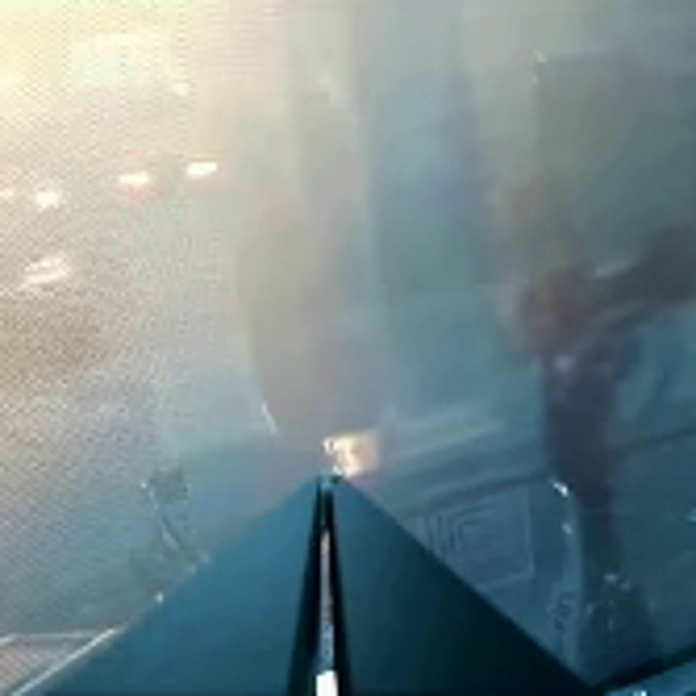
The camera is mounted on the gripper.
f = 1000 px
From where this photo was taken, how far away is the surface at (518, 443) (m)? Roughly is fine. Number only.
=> 0.35
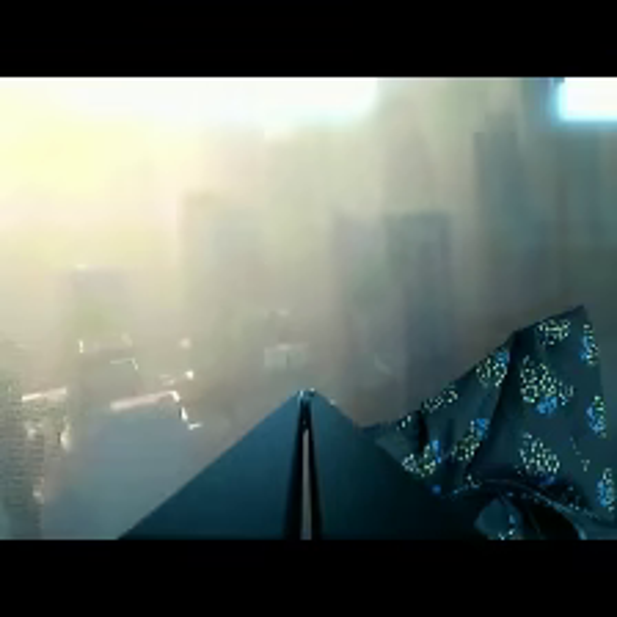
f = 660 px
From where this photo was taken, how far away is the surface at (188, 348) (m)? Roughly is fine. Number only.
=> 0.37
